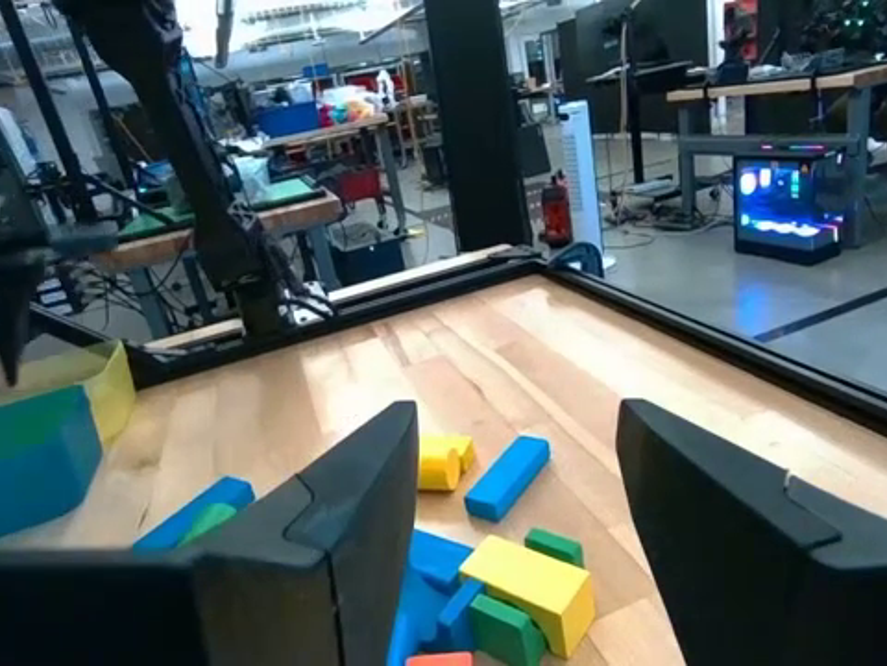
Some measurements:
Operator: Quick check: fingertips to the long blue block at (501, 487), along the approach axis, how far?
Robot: 23.1 cm.
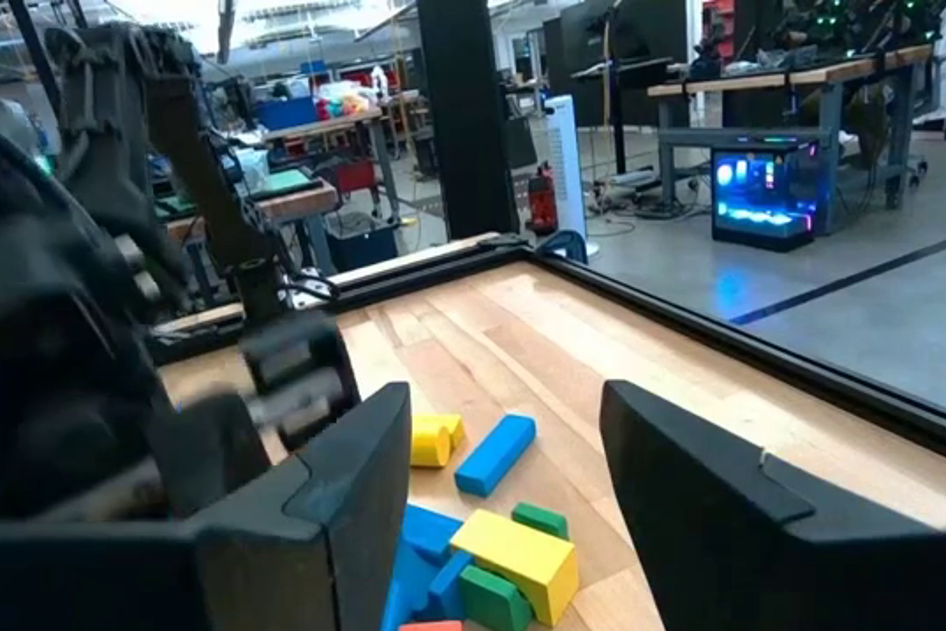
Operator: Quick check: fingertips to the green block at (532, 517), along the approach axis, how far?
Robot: 15.9 cm.
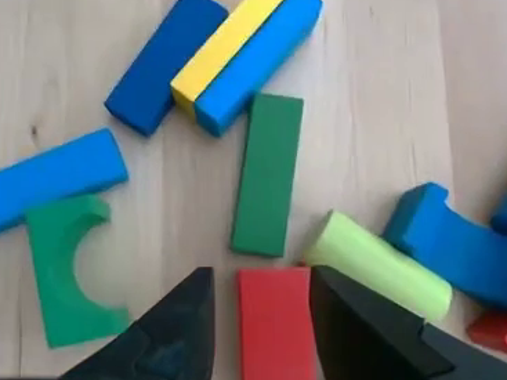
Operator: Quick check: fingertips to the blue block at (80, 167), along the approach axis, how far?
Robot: 10.4 cm.
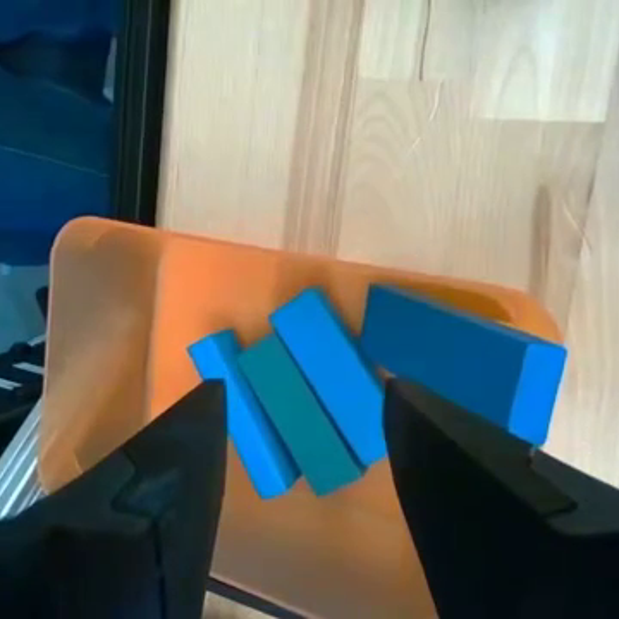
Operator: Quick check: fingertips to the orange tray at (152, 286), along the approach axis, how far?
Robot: 17.2 cm.
